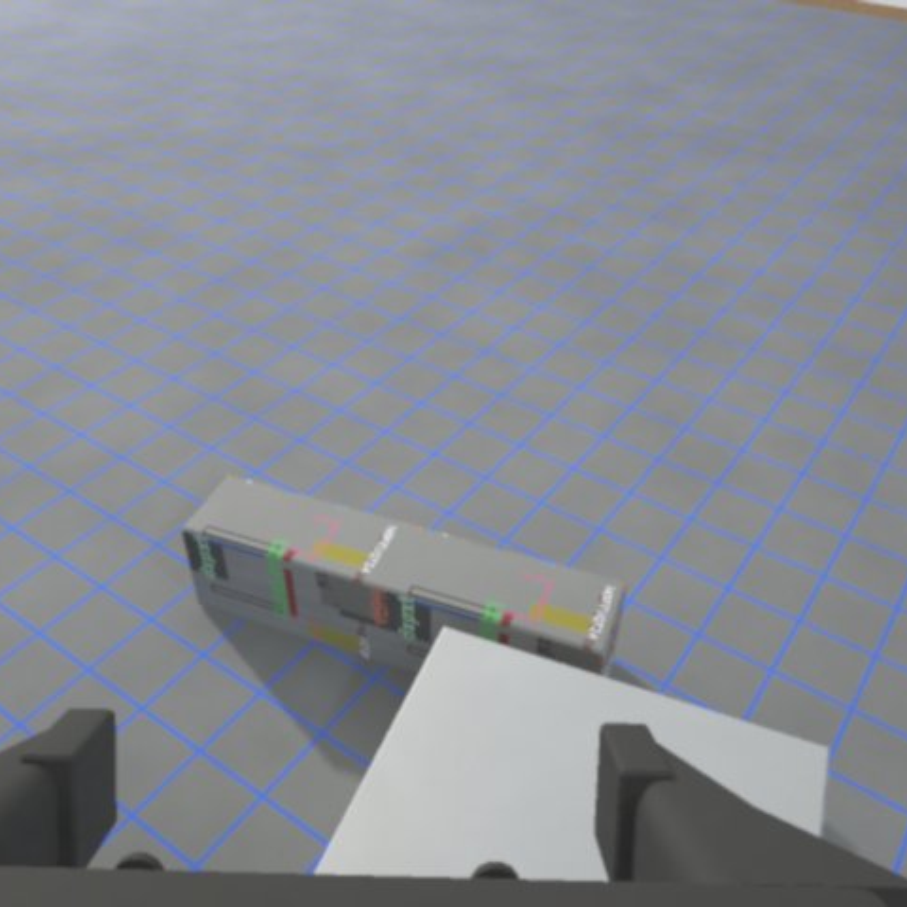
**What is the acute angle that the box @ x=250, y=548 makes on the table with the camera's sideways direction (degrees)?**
~21°

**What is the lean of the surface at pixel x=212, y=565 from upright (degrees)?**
~0°

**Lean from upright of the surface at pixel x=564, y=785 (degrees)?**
~90°

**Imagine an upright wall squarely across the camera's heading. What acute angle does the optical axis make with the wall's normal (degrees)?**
~39°

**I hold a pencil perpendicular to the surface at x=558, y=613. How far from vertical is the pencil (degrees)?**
~0°

